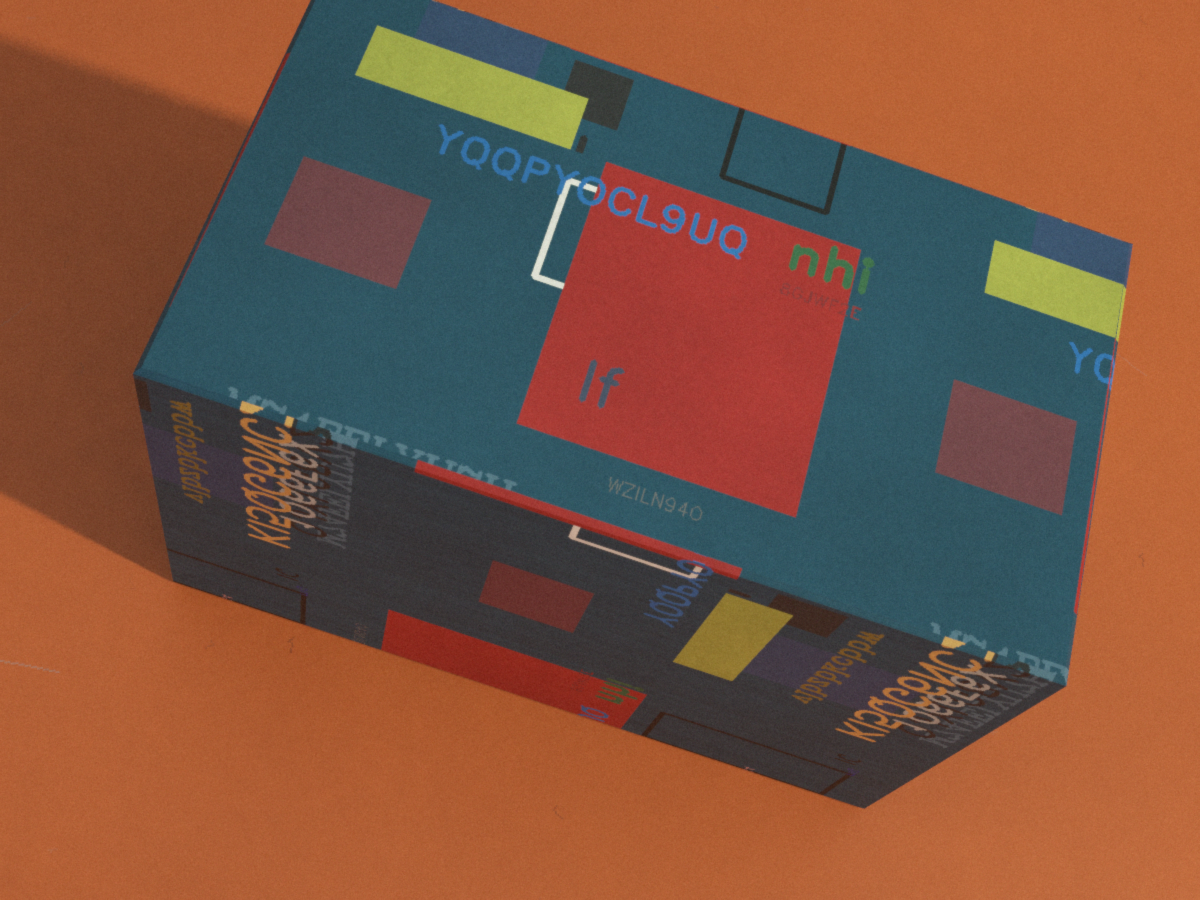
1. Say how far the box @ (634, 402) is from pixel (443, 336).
Roughly 1.0 inches
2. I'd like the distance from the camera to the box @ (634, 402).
Roughly 7.7 inches
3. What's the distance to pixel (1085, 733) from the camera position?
Roughly 10.7 inches
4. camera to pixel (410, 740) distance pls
Roughly 9.9 inches
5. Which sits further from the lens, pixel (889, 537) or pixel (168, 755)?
Pixel (168, 755)
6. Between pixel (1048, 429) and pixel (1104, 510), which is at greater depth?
Pixel (1104, 510)
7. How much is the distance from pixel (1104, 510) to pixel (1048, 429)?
Roughly 3.7 inches
